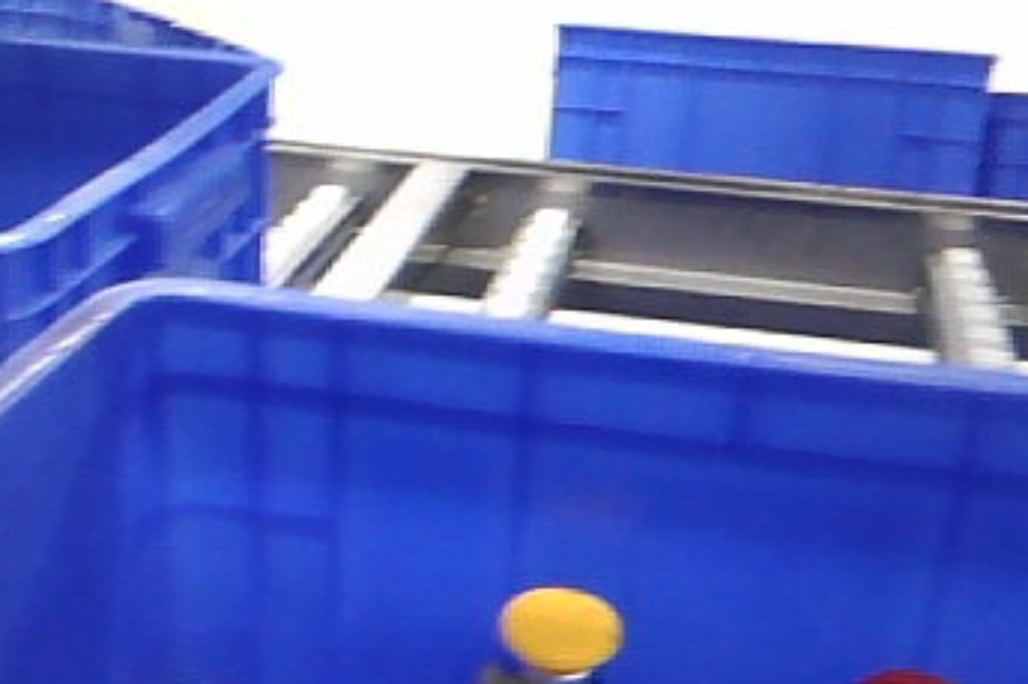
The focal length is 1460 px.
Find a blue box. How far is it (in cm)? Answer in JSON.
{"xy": [646, 100], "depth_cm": 123.9}
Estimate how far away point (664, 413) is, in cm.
44.6
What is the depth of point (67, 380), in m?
0.421
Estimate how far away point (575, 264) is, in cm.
107.7
